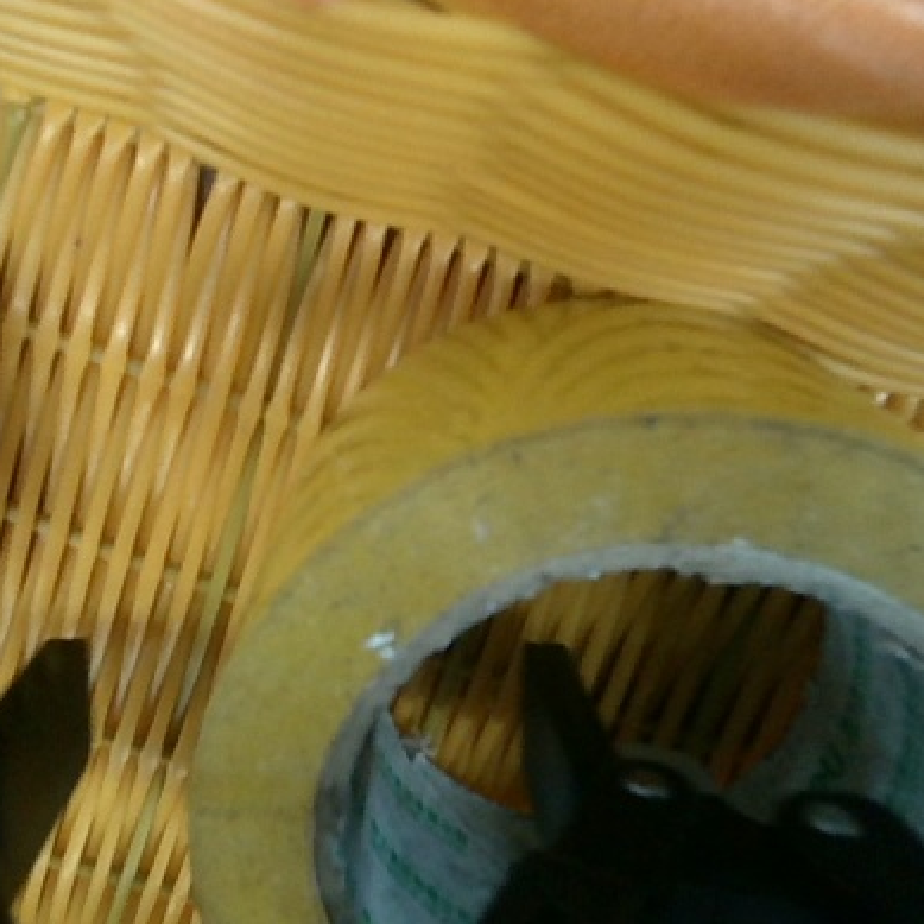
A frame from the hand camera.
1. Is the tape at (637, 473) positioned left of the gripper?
No
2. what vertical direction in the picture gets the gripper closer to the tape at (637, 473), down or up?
Up
